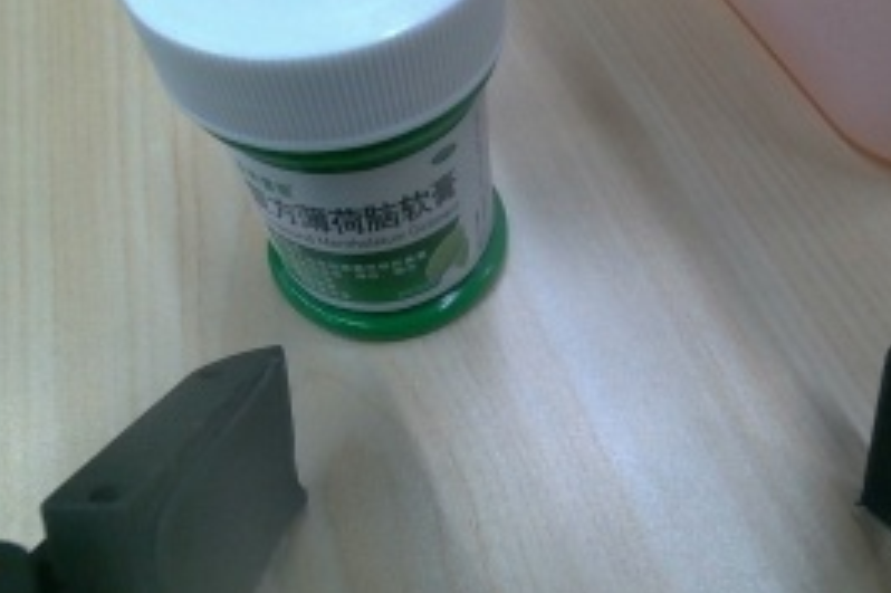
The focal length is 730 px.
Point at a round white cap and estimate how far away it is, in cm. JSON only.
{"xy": [319, 41], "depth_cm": 6.6}
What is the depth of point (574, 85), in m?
0.140
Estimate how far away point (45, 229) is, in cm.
12.6
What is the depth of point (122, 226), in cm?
12.6
